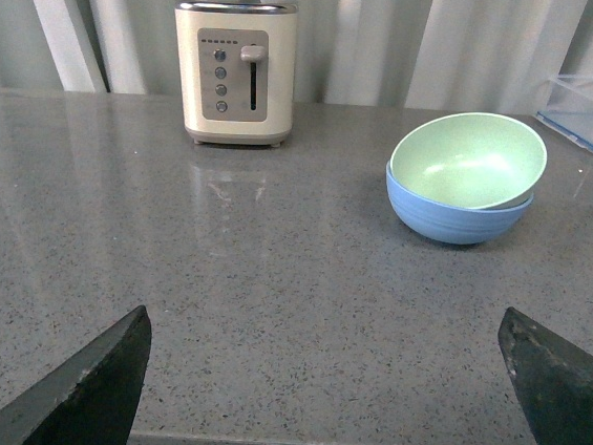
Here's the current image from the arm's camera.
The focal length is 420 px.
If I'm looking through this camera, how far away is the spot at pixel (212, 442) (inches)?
8.9
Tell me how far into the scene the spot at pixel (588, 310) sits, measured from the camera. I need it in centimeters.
33.7
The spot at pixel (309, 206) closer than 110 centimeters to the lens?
yes
